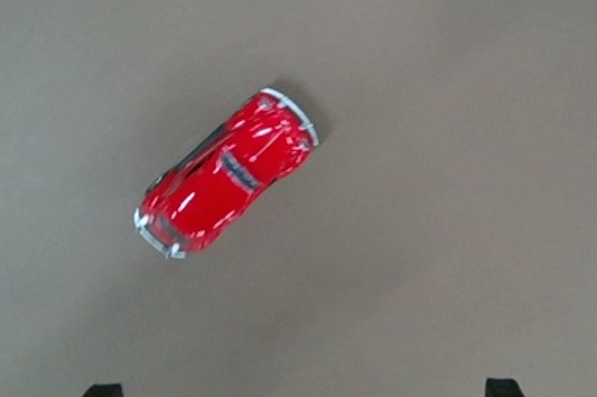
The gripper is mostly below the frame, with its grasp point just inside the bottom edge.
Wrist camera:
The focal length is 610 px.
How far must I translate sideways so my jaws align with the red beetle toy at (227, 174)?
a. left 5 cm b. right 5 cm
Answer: a. left 5 cm
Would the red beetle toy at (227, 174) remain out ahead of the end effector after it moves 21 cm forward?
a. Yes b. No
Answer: b. No
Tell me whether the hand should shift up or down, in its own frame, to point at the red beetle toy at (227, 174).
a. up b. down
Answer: a. up
